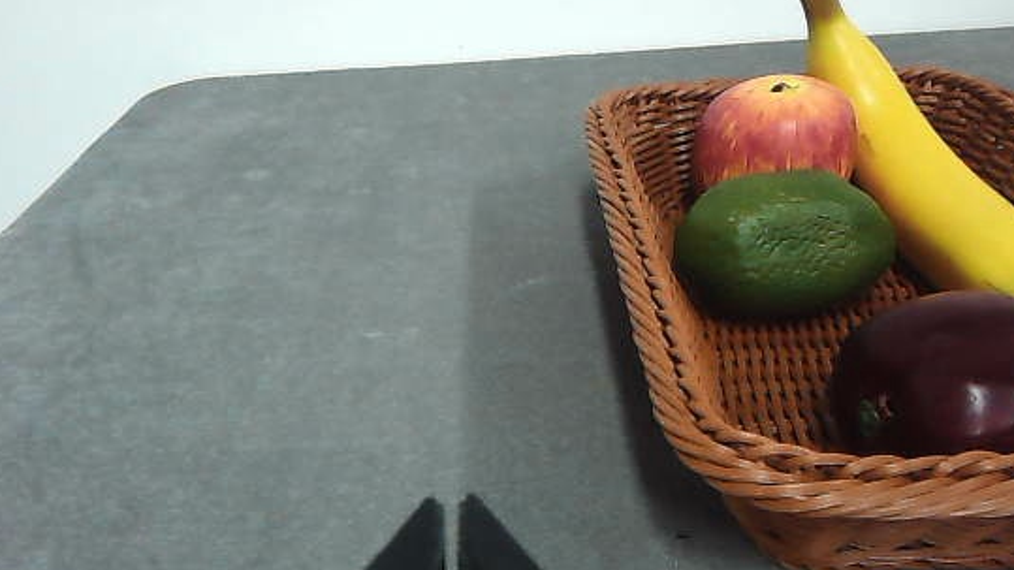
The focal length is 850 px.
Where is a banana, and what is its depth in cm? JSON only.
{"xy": [962, 232], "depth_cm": 32.4}
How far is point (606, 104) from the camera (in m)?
0.423
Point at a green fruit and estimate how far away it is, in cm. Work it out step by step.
Position in the image: (783, 241)
Opposite edges: (777, 174), (790, 314)
Span in the image = sqrt((790 - 777)^2 + (314 - 174)^2) = 141 px
True span ≈ 5.4 cm
Distance from the camera = focal length * true span / span in the image = 850 * 5.4 / 141 = 32.6 cm
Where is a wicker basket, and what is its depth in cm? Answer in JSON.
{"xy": [736, 386], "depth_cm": 31.1}
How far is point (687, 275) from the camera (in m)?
0.338
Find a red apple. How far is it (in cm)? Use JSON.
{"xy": [774, 123], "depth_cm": 36.1}
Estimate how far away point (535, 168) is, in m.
0.516
